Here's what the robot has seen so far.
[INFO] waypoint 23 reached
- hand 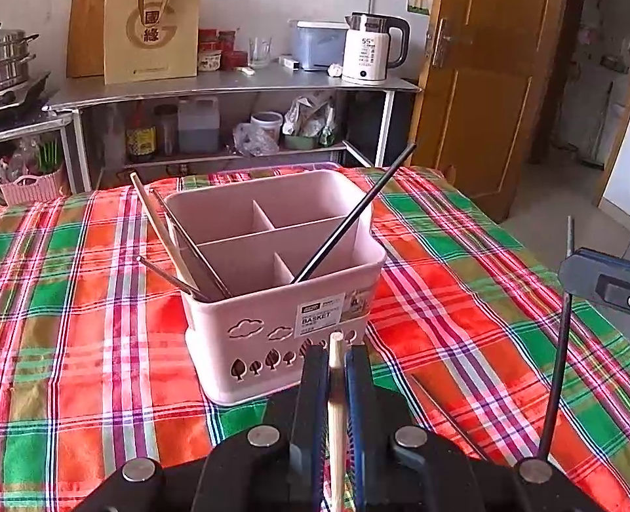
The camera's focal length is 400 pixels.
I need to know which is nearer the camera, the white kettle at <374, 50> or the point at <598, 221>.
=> white kettle at <374, 50>
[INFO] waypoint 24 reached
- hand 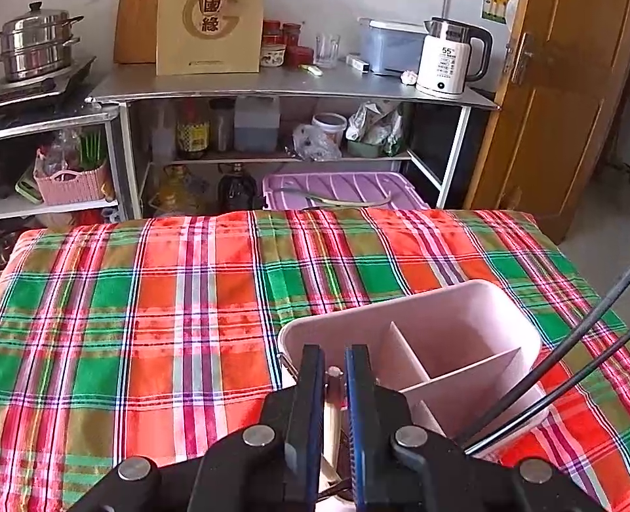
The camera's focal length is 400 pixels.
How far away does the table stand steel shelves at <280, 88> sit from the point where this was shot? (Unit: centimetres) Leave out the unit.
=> 100.7
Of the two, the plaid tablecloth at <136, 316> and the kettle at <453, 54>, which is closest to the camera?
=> plaid tablecloth
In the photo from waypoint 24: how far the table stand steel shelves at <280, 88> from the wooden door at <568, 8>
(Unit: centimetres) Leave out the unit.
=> 102.9
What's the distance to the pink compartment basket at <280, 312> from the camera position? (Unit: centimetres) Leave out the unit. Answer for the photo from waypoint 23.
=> 27.2
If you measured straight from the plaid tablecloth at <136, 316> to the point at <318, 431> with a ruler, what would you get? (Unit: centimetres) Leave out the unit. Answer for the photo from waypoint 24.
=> 34.3
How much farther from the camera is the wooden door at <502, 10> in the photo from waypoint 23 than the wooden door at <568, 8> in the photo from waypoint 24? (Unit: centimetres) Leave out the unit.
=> 25.7
